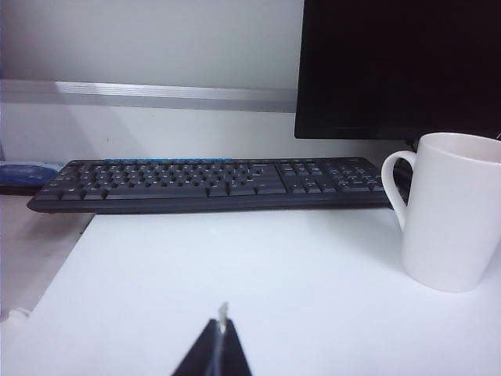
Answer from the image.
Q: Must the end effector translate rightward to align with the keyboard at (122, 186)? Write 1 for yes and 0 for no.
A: 0
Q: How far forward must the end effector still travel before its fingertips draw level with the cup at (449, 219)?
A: 17.5 centimetres
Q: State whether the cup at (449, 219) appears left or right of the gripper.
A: Right
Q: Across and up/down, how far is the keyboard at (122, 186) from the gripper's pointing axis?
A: 15.1 centimetres left and 11.9 centimetres down
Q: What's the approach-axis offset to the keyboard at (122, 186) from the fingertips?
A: 30.0 centimetres
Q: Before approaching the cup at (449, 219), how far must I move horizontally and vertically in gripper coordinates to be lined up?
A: 16.1 centimetres right and 8.1 centimetres down
